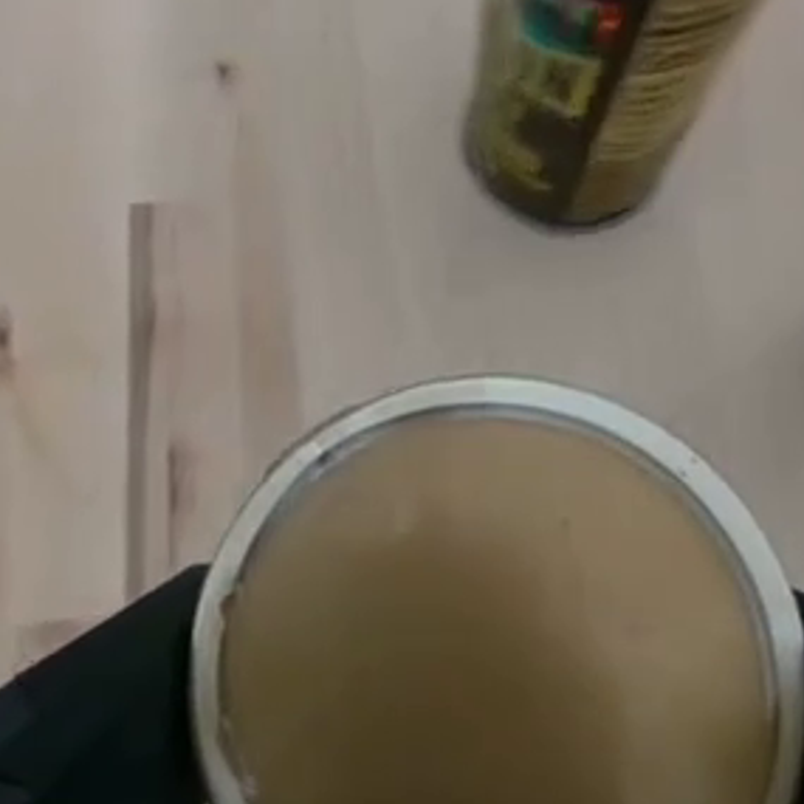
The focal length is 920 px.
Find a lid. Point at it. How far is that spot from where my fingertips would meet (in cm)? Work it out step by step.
Where the fingertips would meet: at (488, 612), depth ≈ 10.9 cm
Lid: at (497, 630), depth ≈ 8.4 cm
Ahead = object depth - fingertip depth = 8.4 - 10.9 = -2.5 cm
Right of the fingertips ≈ -0.2 cm
Down from the fingertips ≈ -0.2 cm
Straight-line distance = √(ahead² + right² + down²) = √((-2.5)² + (-0.2)² + (-0.2)²) = 2.5 cm
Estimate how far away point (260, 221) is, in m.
0.37
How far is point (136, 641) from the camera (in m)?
0.08
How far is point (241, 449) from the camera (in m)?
0.35
